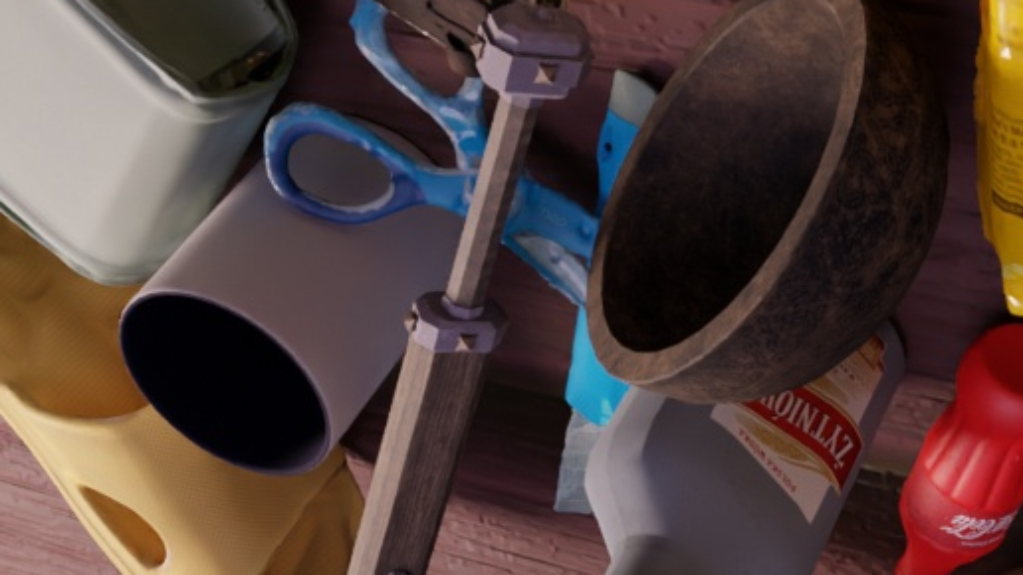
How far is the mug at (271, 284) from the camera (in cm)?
61.9
